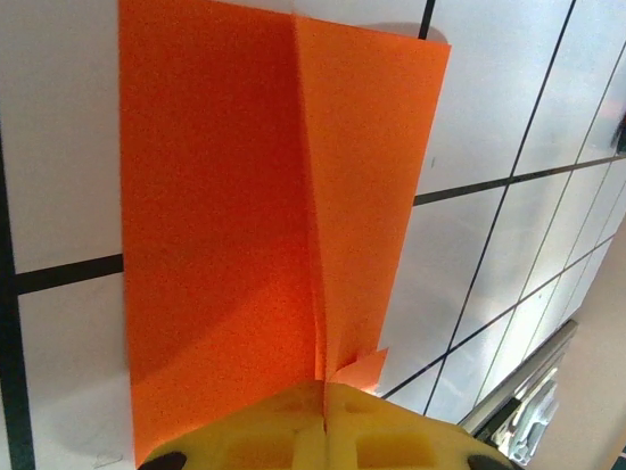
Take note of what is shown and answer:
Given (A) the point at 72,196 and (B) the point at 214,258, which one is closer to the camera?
(A) the point at 72,196

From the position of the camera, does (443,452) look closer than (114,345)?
Yes

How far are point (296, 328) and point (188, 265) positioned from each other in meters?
0.05

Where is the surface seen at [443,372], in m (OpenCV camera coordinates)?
(0.076, 0.080, 0.261)

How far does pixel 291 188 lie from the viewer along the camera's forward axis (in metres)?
0.11

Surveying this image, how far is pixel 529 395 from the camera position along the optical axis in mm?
533

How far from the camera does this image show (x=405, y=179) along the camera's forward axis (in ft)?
0.46

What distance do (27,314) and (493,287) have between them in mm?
242

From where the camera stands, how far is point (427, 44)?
0.405ft

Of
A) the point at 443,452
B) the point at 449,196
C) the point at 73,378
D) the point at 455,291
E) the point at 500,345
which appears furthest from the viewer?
the point at 500,345

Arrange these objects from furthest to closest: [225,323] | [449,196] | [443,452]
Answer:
[449,196] > [225,323] > [443,452]

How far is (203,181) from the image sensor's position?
8.8cm

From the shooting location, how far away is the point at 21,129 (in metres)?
0.06

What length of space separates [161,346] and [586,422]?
734 millimetres

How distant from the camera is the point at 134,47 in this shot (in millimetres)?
70

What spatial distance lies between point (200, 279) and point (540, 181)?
21.2 cm

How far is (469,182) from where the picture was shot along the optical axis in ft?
0.59

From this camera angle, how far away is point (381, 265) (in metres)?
0.15

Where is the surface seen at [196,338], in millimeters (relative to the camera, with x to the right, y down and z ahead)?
(-27, 24, 104)

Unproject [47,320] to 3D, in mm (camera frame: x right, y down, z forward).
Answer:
(-47, 15, 78)

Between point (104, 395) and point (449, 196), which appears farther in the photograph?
point (449, 196)
